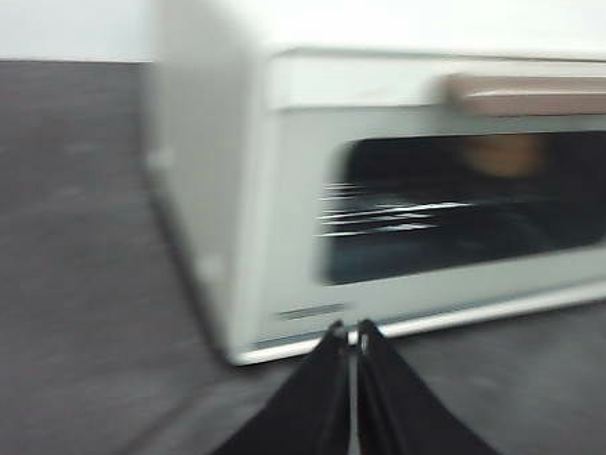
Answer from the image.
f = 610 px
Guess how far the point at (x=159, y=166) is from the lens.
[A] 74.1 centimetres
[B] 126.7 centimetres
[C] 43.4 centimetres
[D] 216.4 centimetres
C
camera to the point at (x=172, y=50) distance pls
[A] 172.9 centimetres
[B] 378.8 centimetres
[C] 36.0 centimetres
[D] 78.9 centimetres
C
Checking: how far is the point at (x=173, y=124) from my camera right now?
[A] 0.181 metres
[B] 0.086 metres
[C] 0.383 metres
C
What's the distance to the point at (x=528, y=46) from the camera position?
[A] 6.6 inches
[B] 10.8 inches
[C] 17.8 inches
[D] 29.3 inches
B
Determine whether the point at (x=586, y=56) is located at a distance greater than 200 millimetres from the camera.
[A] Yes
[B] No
A
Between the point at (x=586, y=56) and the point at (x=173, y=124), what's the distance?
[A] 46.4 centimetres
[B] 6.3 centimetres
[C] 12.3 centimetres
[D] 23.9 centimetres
D
